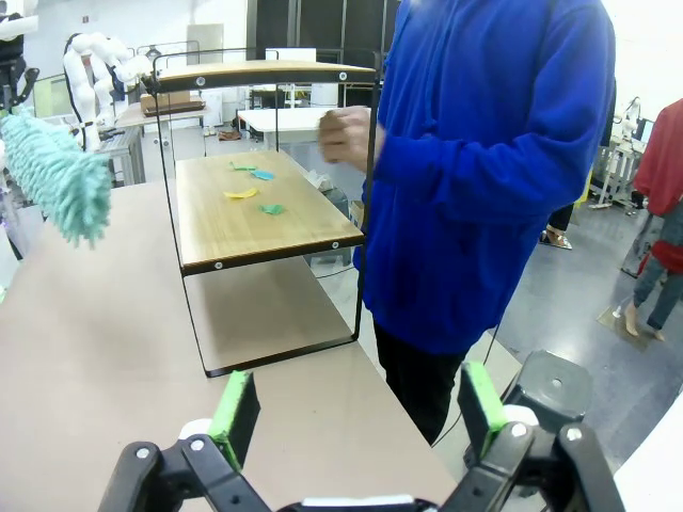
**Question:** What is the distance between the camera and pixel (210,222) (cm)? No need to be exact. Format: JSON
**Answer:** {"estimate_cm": 45}

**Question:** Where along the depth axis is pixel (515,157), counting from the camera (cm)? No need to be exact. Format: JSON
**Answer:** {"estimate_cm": 41}

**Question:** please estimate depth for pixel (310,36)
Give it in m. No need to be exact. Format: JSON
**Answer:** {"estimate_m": 5.66}

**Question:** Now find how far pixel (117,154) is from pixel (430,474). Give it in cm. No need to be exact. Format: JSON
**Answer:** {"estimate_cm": 226}

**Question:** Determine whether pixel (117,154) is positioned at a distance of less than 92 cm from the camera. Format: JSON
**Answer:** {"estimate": false}

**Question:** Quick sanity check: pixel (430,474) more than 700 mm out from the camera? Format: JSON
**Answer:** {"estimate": false}

